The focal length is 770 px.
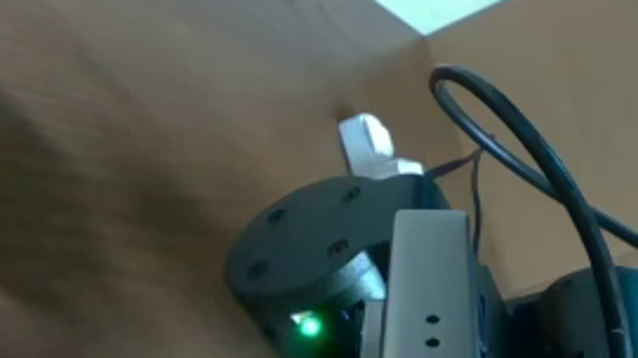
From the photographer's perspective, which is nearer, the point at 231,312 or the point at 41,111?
the point at 41,111

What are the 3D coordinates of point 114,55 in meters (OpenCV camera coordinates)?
(-0.120, -0.074, 0.481)

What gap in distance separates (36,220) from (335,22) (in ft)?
1.754

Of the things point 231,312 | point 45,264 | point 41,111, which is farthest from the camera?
point 231,312

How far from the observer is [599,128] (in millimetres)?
998

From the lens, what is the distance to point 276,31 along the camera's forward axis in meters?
0.709

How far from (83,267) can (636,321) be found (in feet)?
0.867

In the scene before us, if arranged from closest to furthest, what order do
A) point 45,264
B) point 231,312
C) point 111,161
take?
point 45,264 < point 111,161 < point 231,312

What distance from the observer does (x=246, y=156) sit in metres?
0.575

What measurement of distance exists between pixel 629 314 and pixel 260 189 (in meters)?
0.362

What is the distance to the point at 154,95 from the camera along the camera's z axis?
0.503 metres

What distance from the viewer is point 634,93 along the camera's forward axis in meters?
0.979

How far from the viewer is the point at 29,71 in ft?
1.351

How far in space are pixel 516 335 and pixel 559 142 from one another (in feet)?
2.636

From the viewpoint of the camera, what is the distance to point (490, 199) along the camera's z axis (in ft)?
3.482

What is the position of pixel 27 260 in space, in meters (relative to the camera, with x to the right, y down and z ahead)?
(-0.128, 0.036, 0.366)

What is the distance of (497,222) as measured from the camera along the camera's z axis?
1050 mm

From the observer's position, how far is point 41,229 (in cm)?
38.1

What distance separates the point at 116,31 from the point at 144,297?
0.171 m

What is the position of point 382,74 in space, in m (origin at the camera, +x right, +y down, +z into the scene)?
(0.081, -0.130, 0.945)

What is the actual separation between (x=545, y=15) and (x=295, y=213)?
2.953 feet

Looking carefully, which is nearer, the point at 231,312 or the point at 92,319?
the point at 92,319
